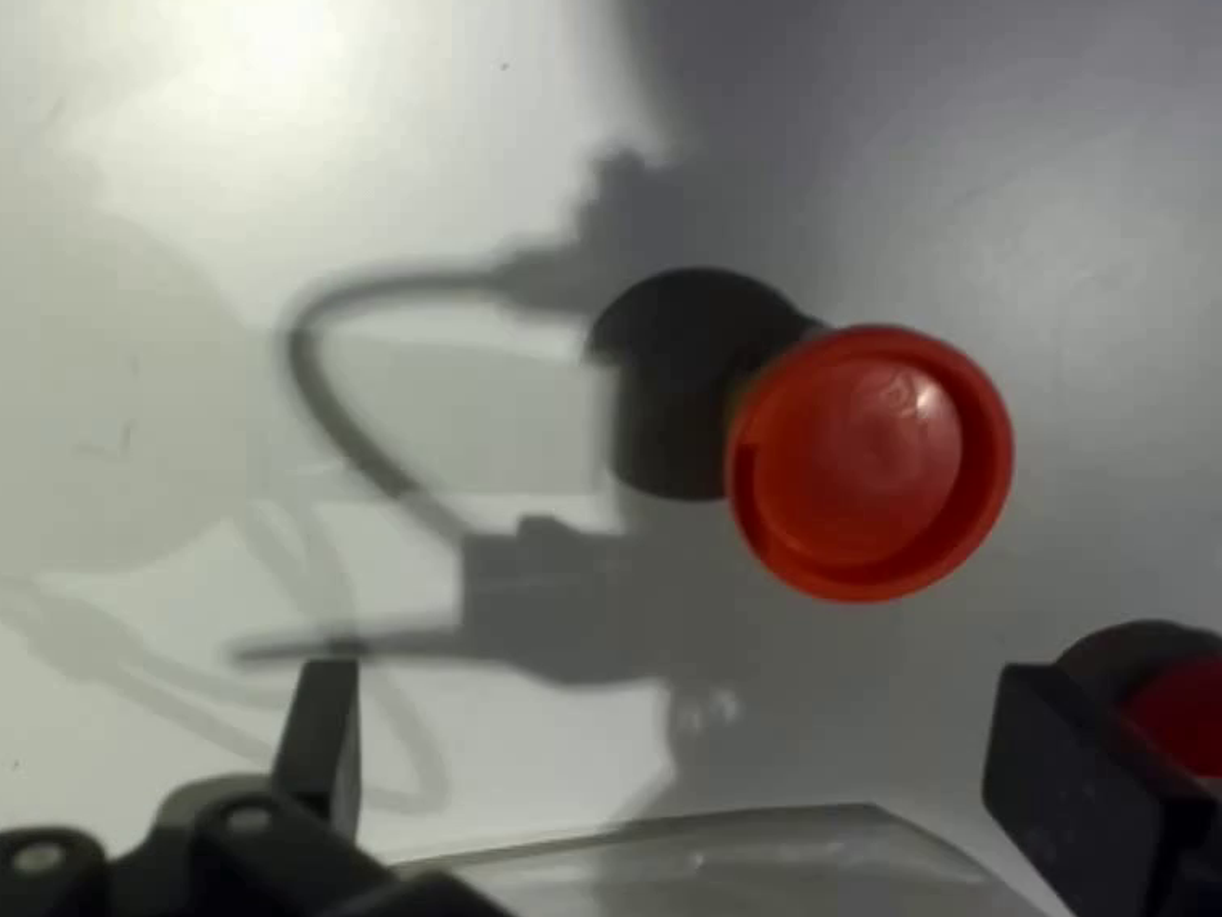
Measured across, the red lid @ (x=870, y=451) comes to 0.050 m.
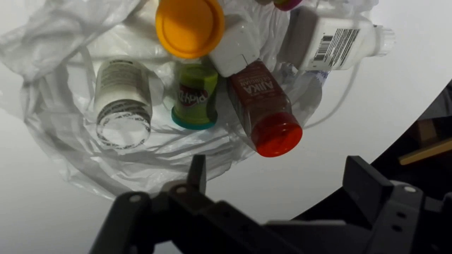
Measured across, the white bottle @ (x=333, y=40) comes to 0.055 m.
